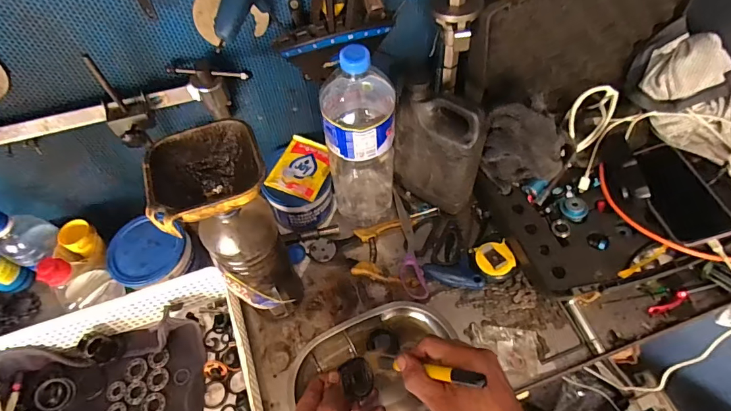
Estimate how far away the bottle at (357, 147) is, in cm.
56.4
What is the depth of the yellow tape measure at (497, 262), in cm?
61.4
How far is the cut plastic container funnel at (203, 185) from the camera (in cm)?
36.6
